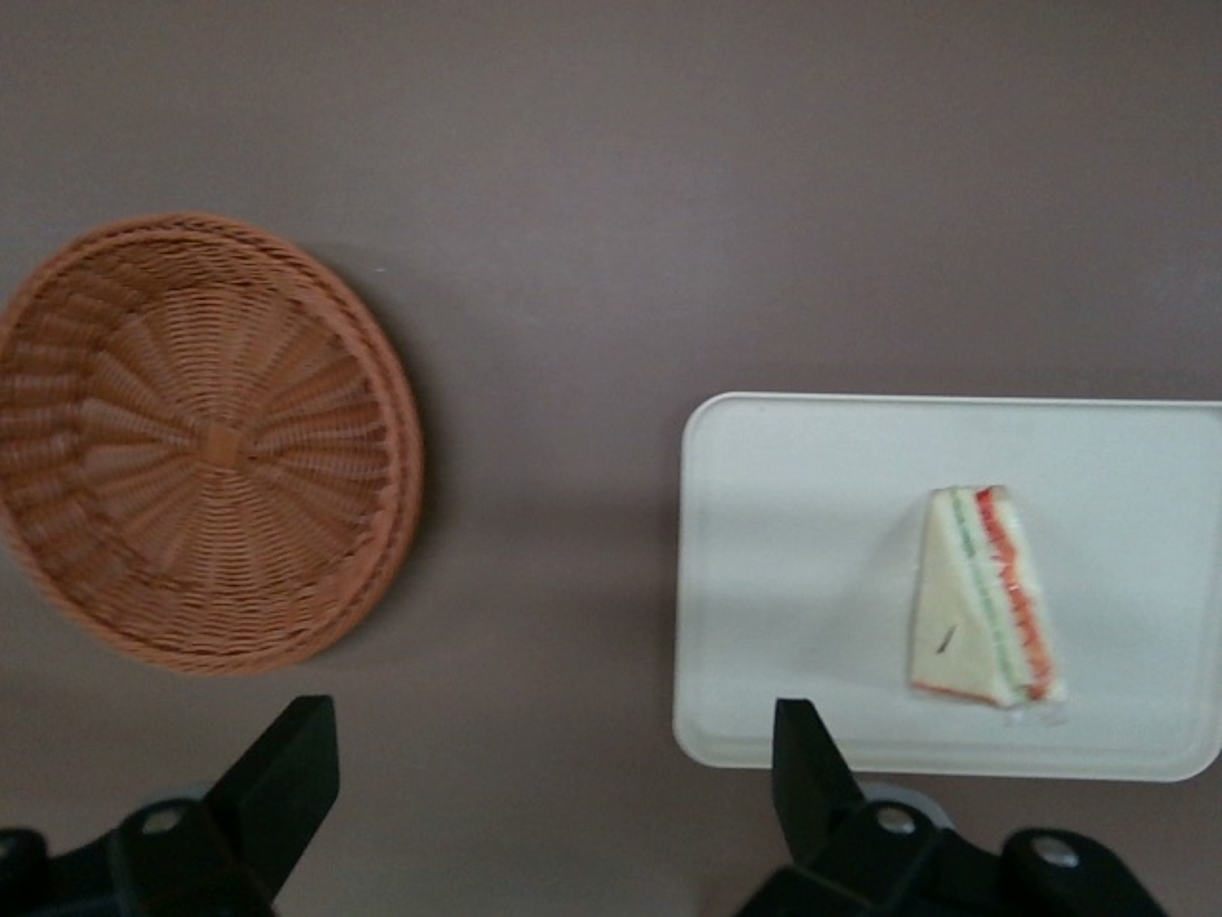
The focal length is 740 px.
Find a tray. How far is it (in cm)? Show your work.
Position in the image: (783, 575)
Edge pixels: (946, 774), (953, 398)
Span in pixels = sqrt((953 - 946)^2 + (774 - 398)^2) = 376 px
True span: about 26.8 cm
Depth = focal length * true span / span in pixels = 740 * 26.8 / 376 = 52.7 cm
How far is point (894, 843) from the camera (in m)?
0.098
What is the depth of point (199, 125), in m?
0.488
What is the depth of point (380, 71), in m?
0.478
